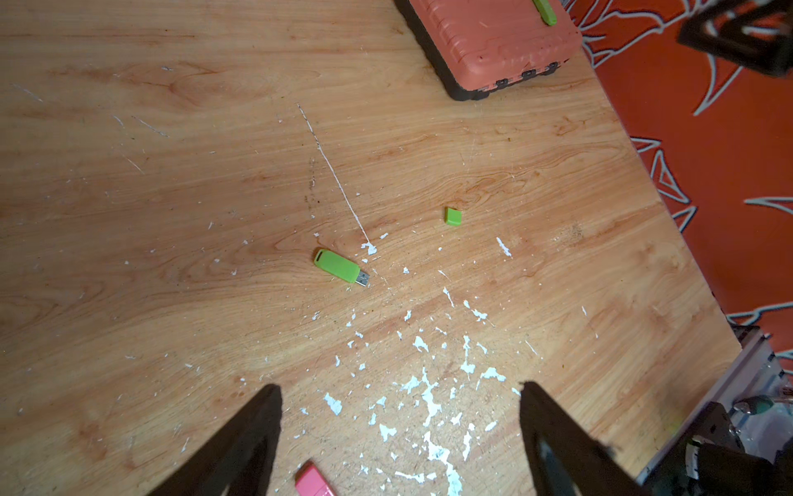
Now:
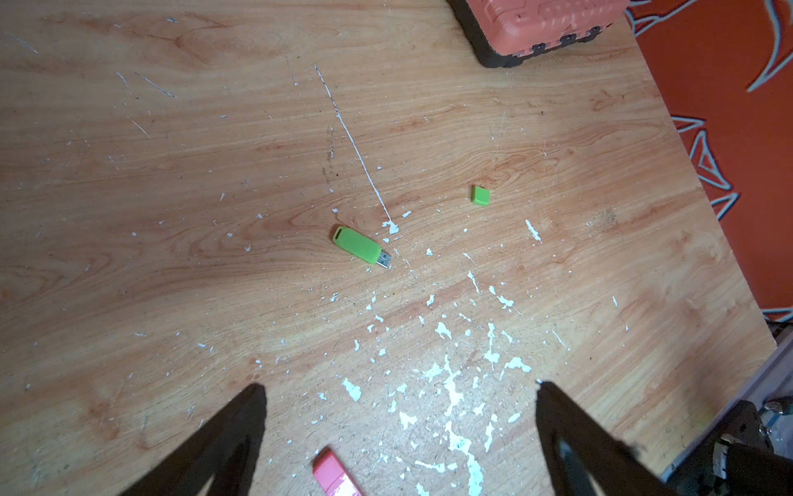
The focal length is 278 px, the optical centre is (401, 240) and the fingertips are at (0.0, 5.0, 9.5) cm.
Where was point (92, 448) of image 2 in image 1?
[80, 469]
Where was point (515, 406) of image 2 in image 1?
[492, 415]
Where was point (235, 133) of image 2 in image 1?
[223, 167]
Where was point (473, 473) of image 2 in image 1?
[452, 482]
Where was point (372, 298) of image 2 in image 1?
[352, 315]
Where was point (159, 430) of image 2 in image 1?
[146, 450]
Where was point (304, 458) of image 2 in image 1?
[286, 472]
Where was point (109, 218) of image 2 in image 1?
[104, 248]
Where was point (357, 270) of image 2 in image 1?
[338, 289]
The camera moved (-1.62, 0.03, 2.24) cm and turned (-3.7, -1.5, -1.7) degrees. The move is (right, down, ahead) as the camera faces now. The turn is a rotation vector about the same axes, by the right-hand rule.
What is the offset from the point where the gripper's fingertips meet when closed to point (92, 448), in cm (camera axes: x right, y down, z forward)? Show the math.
In image 1: (80, 469)
Lens distortion: small
Without the rotation = (80, 469) rotated by (3.7, 1.5, 1.7) degrees = (105, 426)
Parallax in y = 426 - 448 = -22 px
Pixels from centre = 426 - 240 = 186 px
Depth = (focal length × move down - pixels from centre × move ahead) / parallax = (278 × 0.03 - 186 × 2.24) / (-22) = (8.34 - 416.64) / (-22) = -408.3 / (-22) = 18.6 cm
Right of the camera ≈ -20.7 cm
Down from the camera ≈ 13.1 cm
Offset = (right, down, depth) - fingertips = (-20.7, 13.1, 18.6) - (0.0, 5.0, 9.5) = (-20.7, 8.1, 9.1) cm
Between the fingers? no
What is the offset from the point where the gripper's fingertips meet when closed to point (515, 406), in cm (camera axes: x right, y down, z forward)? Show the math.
In image 1: (492, 415)
Lens distortion: small
Without the rotation = (492, 415) rotated by (3.7, 1.5, 1.7) degrees = (492, 395)
Parallax in x = 492 - 515 = -23 px
Pixels from centre = 492 - 401 = 91 px
Depth = (focal length × move right - pixels from centre × move ahead) / parallax = (278 × (-1.62) - 91 × 2.24) / (-23) = (-450.36 - 203.84) / (-23) = -654.2 / (-23) = 28.4 cm
Right of the camera ≈ 11.7 cm
Down from the camera ≈ 15.9 cm
Offset = (right, down, depth) - fingertips = (11.7, 15.9, 28.4) - (0.0, 5.0, 9.5) = (11.7, 10.9, 18.9) cm
Between the fingers? no
